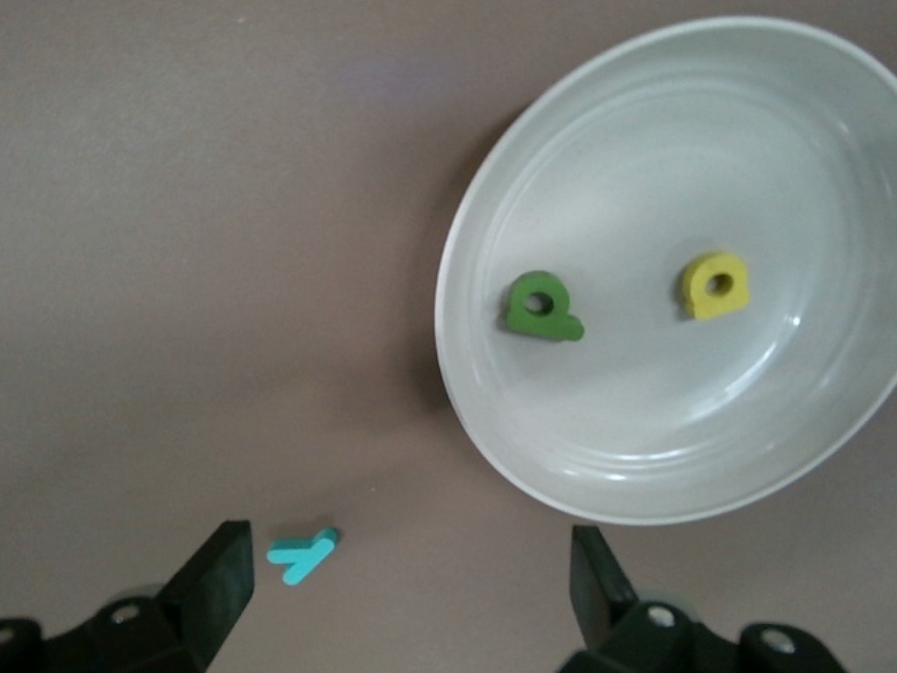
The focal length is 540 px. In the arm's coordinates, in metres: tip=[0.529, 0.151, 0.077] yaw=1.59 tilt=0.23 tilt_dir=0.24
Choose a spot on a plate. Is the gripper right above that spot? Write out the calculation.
Plate: pixel (739, 133)
Going straight down, the gripper lands at: (415, 411)
Gap right in the picture ≈ 0.125 m
Gap up in the picture ≈ 0.114 m
Picture right, in the arm's axes = (cos(yaw), sin(yaw)) = (cos(1.59), sin(1.59)) = (-0.019, 1.000)
Picture up, in the arm's axes = (-sin(yaw), cos(yaw)) = (-1.000, -0.019)
Move = gap right × picture right + gap up × picture up = 0.125 × (-0.019, 1.000) + 0.114 × (-1.000, -0.019) = (-0.116, 0.123) m
New position = tip + move = (0.529, 0.151) + (-0.116, 0.123) = (0.413, 0.274) m
Distance to move = √((-0.116)² + 0.123²) = 0.169 m
Lined up (within 0.02 m)? 0.169 ≥ 0.02, so no
